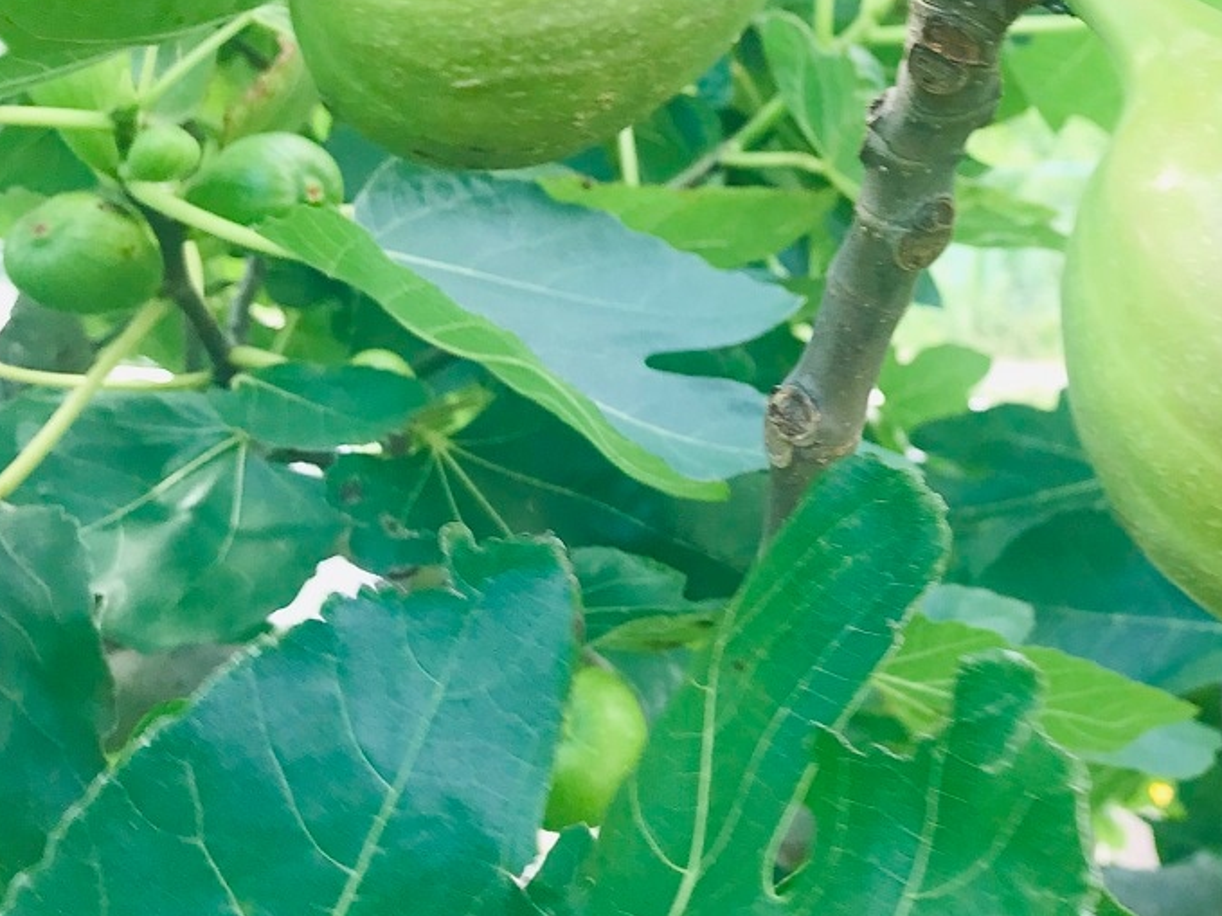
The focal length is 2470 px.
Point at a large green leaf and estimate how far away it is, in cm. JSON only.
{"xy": [557, 312], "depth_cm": 26.6}
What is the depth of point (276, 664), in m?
0.193
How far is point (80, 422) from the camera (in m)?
0.297
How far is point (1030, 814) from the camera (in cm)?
17.7
